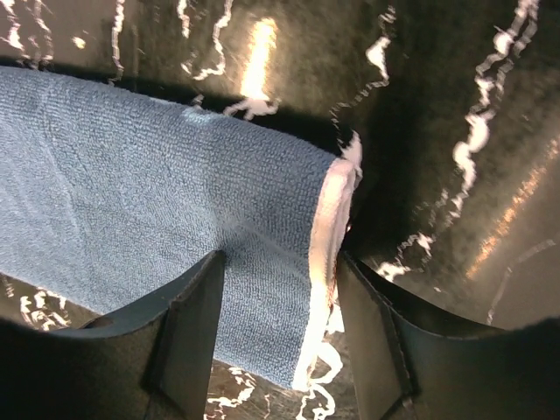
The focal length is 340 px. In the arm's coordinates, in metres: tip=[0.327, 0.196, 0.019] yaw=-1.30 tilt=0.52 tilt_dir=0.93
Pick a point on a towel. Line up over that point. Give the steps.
Towel: at (125, 184)
Going straight down, the gripper lands at: (279, 258)
Gap right in the image ~ -0.064 m
Gap up in the image ~ 0.030 m
Image right, in the arm's axes = (cos(yaw), sin(yaw)) = (cos(-1.30), sin(-1.30)) = (0.267, -0.964)
Image up, in the arm's axes = (-sin(yaw), cos(yaw)) = (0.964, 0.267)
Move = gap right * image right + gap up * image up = -0.064 * (0.267, -0.964) + 0.030 * (0.964, 0.267) = (0.012, 0.070) m
Goal = tip + move = (0.327, 0.196) + (0.012, 0.070) = (0.339, 0.266) m
Length of the move = sqrt(0.012**2 + 0.070**2) = 0.071 m
Lined up before moving (within 0.02 m)? 0.071 >= 0.02, so no
